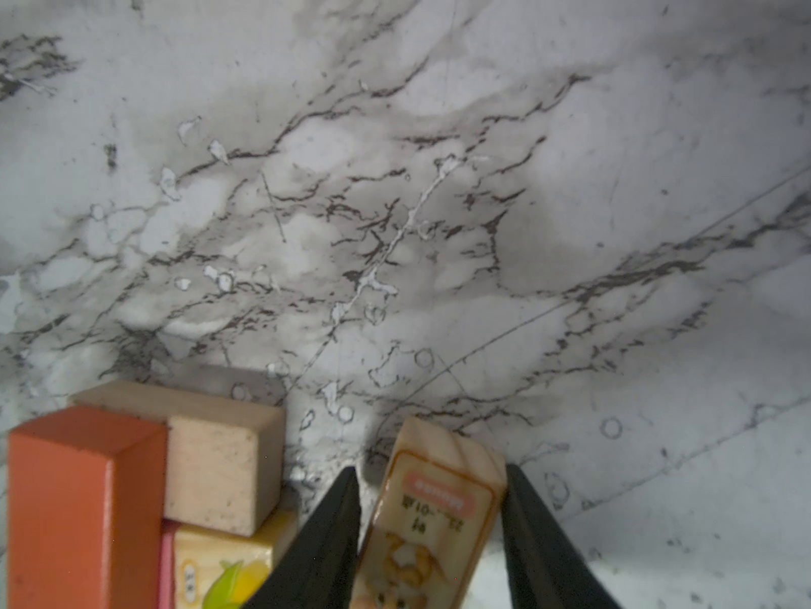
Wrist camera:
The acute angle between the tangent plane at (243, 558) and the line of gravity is 88 deg.
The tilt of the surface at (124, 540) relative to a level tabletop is 88 deg.
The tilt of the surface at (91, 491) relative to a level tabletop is 1 deg.
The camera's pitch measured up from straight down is 14 deg.
